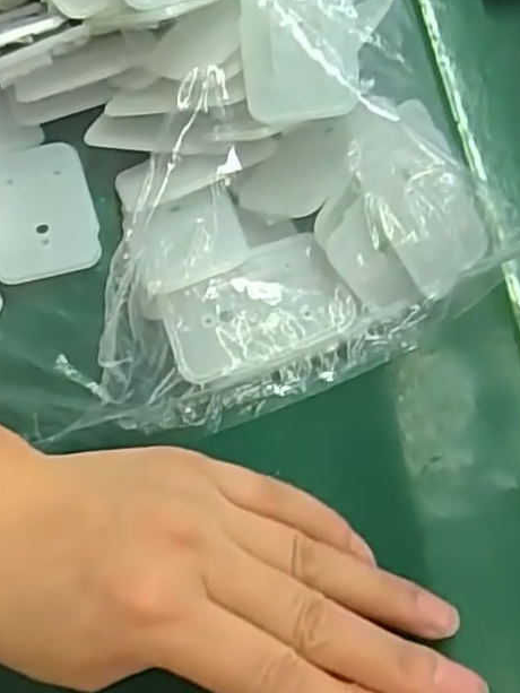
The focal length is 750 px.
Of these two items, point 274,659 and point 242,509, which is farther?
point 242,509

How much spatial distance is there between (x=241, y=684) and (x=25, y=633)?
0.059 metres

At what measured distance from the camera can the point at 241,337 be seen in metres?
0.276

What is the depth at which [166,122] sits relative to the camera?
1.004 feet

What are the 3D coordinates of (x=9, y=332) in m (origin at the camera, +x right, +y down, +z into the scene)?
(-0.102, -0.006, 0.307)

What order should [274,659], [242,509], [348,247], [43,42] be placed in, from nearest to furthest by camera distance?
[274,659], [242,509], [348,247], [43,42]

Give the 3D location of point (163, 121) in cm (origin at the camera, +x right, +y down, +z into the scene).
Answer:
(-4.0, -9.4, 30.7)

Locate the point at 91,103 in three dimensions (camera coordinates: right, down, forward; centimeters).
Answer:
(-7.8, -11.2, 33.8)

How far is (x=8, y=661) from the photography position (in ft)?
0.712

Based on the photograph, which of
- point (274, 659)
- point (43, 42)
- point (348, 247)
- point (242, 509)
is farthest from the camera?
point (43, 42)

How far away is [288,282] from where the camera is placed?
11.04 inches

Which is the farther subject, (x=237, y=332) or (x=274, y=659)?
(x=237, y=332)

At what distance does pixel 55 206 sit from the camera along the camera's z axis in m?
0.320

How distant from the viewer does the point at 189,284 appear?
10.93 inches

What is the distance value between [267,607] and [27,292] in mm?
167

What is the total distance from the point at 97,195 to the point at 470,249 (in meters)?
0.163

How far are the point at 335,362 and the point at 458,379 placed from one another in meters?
0.046

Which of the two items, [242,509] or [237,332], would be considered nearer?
[242,509]

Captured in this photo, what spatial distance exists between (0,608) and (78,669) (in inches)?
1.07

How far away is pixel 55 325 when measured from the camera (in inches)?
12.09

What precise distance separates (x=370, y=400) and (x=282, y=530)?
0.068 meters

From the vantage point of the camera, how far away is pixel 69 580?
0.680 ft

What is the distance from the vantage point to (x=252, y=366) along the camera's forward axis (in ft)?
0.906
